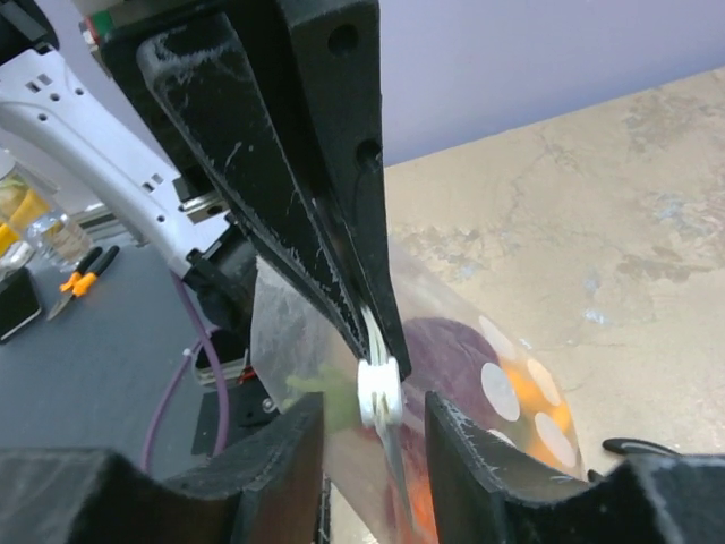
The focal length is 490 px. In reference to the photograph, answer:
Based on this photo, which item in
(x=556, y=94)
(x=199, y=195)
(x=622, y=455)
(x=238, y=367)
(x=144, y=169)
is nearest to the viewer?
(x=199, y=195)

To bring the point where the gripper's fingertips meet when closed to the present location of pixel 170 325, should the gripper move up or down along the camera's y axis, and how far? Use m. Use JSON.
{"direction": "down", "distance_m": 0.027}

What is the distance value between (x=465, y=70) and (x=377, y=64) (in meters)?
0.557

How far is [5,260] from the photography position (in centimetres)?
84.3

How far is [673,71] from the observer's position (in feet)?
2.030

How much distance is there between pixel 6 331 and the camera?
0.702 metres

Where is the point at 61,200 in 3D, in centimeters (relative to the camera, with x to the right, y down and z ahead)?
(-49.1, -11.8, 81.8)

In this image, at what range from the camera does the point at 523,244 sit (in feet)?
1.672

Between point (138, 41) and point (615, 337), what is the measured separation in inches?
16.16

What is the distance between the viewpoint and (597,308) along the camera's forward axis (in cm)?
42.8

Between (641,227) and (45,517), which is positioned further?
(641,227)

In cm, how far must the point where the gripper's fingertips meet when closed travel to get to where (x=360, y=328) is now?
2.3

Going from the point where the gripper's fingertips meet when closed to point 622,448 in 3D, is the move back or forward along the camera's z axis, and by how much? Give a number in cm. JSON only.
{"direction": "forward", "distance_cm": 19.2}

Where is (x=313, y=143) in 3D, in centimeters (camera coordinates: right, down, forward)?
(-1.3, -3.4, 12.9)

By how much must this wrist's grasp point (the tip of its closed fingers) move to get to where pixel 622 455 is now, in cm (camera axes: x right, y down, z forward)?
(18.3, 9.3, 19.5)

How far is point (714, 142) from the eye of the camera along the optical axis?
515 millimetres

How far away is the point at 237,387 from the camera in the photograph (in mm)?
496

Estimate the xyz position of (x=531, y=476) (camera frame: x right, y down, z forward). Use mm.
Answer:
(27, 33, 77)

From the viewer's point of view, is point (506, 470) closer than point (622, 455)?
Yes

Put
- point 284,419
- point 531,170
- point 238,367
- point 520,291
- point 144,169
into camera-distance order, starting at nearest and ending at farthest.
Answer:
point 284,419
point 144,169
point 520,291
point 238,367
point 531,170

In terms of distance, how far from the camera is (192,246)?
0.409 m

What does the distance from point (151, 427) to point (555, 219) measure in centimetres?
47.1

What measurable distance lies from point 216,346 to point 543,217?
1.244 feet

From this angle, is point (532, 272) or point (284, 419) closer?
point (284, 419)

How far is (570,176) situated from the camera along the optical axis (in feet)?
1.815

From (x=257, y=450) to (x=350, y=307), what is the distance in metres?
0.067

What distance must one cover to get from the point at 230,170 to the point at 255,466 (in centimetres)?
7.3
